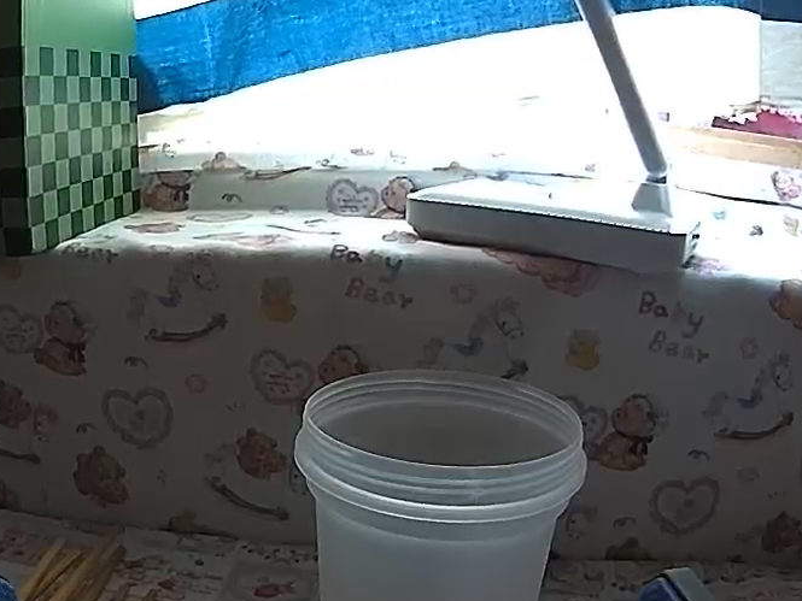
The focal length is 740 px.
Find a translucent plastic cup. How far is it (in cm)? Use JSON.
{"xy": [439, 479], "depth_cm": 20.6}
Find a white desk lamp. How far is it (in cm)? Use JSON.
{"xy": [620, 223], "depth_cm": 28.1}
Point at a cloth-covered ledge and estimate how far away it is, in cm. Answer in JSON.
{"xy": [795, 408], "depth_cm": 29.5}
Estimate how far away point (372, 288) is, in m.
0.310
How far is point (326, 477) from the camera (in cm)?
22.7
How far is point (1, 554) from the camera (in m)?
0.333
